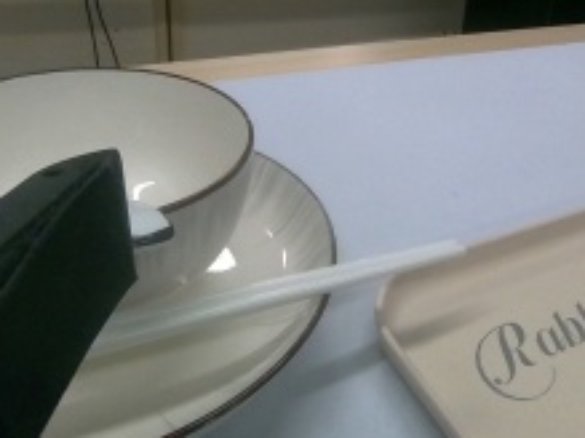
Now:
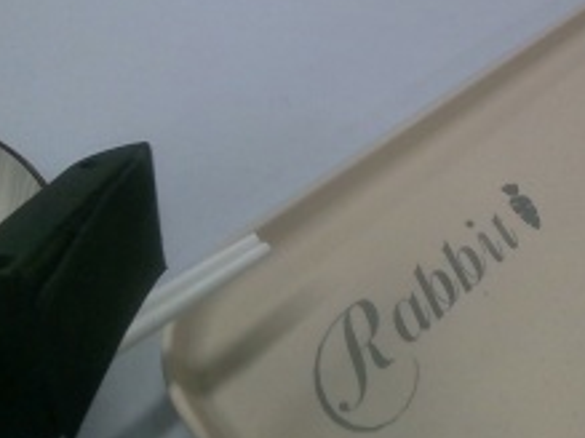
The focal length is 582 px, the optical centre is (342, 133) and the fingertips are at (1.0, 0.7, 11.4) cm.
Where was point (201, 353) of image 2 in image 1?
[396, 323]
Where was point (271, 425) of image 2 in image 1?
[444, 377]
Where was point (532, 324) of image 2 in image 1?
out of view
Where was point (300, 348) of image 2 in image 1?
[466, 340]
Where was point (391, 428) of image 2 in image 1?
[532, 402]
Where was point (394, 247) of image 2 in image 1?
[538, 296]
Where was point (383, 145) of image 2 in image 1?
[534, 227]
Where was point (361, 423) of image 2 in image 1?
[510, 393]
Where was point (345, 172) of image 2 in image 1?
[506, 237]
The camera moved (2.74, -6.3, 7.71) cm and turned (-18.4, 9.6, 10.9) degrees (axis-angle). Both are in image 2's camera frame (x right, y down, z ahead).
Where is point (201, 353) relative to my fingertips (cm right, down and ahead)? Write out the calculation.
Match in image 1: (396, 323)
Lens distortion: small
With the camera's turn undone = (396, 323) rotated by (18.4, -9.6, -10.9) degrees = (314, 126)
Disparity in y = 126 - 353 = -227 px
Pixels from centre = 126 - 133 = -7 px
Depth = (focal length · move down - pixels from centre · move ahead) / disparity = (582 · (-6.3) - (-7) · 7.71) / (-227) = (-3666.6 - (-53.97)) / (-227) = -3612.63 / (-227) = 15.9 cm
Right of the camera = (x - centre x) · depth / focal length = (201 - 342) · 15.9 / 582 = -3.9 cm
Down from the camera = (y - centre y) · depth / focal length = (353 - 133) · 15.9 / 582 = 6.0 cm
From the fingertips = (right, down, depth) - fingertips = (-3.9, 6.0, 15.9) - (1.0, 0.7, 11.4) = (-4.9, 5.3, 4.5) cm
Between the fingers? no
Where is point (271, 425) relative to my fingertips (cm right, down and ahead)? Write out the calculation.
Match in image 1: (444, 377)
Lens distortion: small
With the camera's turn undone = (444, 377) rotated by (18.4, -9.6, -10.9) degrees = (365, 163)
Disparity in y = 163 - 425 = -262 px
Pixels from centre = 163 - 133 = 30 px
Depth = (focal length · move down - pixels from centre · move ahead) / disparity = (582 · (-6.3) - 30 · 7.71) / (-262) = (-3666.6 - 231.3) / (-262) = -3897.9 / (-262) = 14.9 cm
Right of the camera = (x - centre x) · depth / focal length = (271 - 342) · 14.9 / 582 = -1.8 cm
Down from the camera = (y - centre y) · depth / focal length = (425 - 133) · 14.9 / 582 = 7.5 cm
From the fingertips = (right, down, depth) - fingertips = (-1.8, 7.5, 14.9) - (1.0, 0.7, 11.4) = (-2.8, 6.8, 3.5) cm
Between the fingers? no
